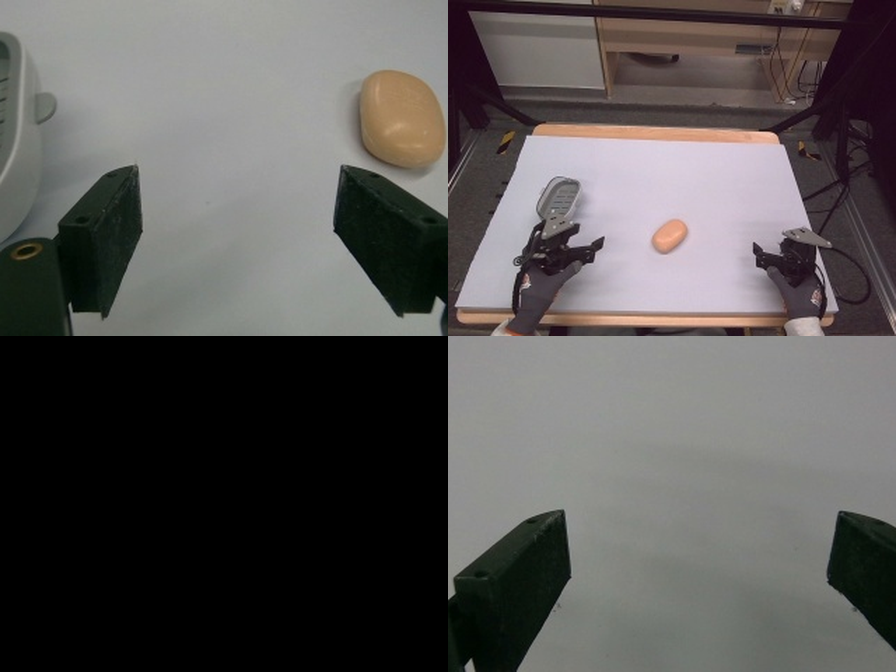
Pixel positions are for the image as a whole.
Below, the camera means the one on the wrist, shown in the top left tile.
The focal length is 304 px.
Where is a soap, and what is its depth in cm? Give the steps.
Location: (402, 118)
Edges: (360, 119), (444, 119)
Size in the image = 444 − 360 = 84 px
Real size ≈ 5.8 cm
Depth = focal length × real size / size in the image = 304 × 5.8 / 84 = 21.0 cm
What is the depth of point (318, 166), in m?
0.200
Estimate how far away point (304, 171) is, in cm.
19.6
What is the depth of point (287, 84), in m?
0.249
